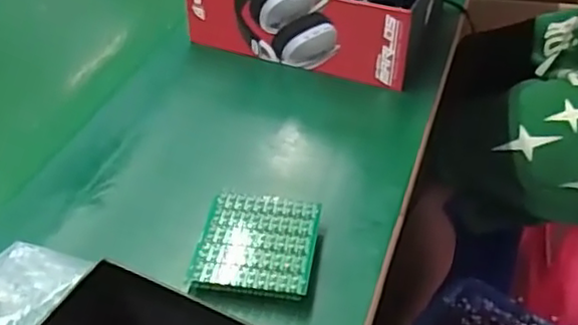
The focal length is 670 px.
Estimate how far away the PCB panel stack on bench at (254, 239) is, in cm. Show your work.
Opposite edges: (197, 244), (314, 257)
Real size: about 8.6 cm
Apparent size = sqrt((314 - 197)^2 + (257 - 244)^2) = 118 px
Depth = focal length * real size / apparent size = 670 * 8.6 / 118 = 48.8 cm
